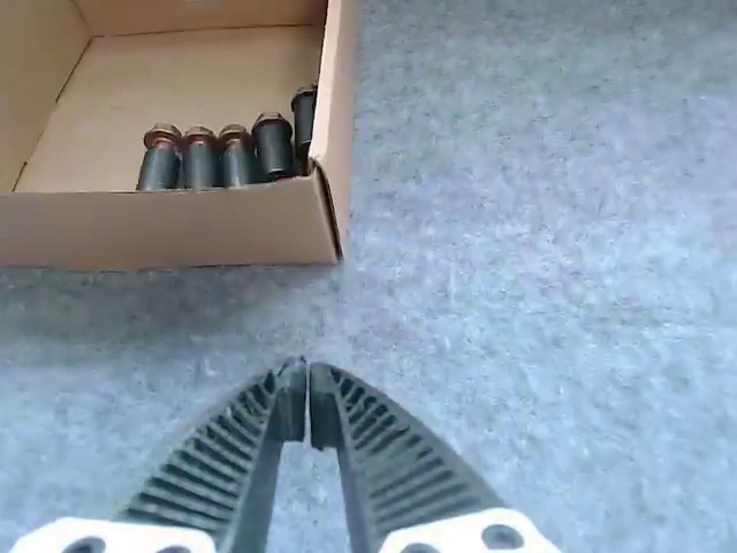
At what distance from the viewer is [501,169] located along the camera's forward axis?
247mm

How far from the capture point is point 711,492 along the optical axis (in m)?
0.17

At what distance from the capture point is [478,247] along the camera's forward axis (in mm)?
229

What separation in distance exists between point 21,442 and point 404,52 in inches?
10.38

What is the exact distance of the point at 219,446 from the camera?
9.4 centimetres

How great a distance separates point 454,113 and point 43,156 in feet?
0.73

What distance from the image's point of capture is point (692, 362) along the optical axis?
196 millimetres

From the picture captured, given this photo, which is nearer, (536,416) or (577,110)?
(536,416)

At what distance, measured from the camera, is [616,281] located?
0.21 m

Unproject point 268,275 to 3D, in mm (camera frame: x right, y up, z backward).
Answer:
(-49, 0, -236)

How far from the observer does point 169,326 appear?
0.23 m

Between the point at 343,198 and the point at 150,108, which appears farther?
the point at 150,108

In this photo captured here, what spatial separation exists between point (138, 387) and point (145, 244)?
6.0 cm

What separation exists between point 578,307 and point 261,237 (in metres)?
0.13

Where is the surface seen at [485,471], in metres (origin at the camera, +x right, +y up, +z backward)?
(0.039, -0.070, -0.186)

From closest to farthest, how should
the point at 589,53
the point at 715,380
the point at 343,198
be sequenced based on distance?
the point at 715,380 → the point at 343,198 → the point at 589,53

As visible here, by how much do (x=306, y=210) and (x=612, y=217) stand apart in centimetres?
13.4

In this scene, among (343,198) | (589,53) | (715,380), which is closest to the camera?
(715,380)

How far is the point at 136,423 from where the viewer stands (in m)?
0.21

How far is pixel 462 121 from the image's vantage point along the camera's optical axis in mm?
263

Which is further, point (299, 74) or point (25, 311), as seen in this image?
point (299, 74)

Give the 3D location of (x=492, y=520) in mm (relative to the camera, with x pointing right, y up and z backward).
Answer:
(17, -36, -76)

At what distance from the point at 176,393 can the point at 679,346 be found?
201 mm
